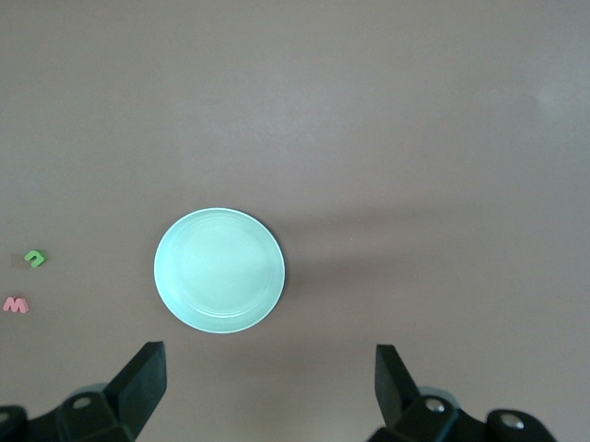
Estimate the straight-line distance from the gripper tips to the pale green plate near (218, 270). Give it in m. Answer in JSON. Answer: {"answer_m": 0.413}
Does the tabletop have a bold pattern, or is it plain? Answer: Plain, with no bold pattern
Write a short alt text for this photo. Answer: Round plate and two small letters on a table
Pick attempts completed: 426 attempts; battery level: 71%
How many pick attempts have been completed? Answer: 426 attempts
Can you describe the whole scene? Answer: A round, pale turquoise plate sits on a plain greyish-brown surface, with soft shadows stretching to its right. Two small letter-shaped pieces, one green and one pink, lie near the left edge. The black fingers of a gripper reach in from the bottom corners.
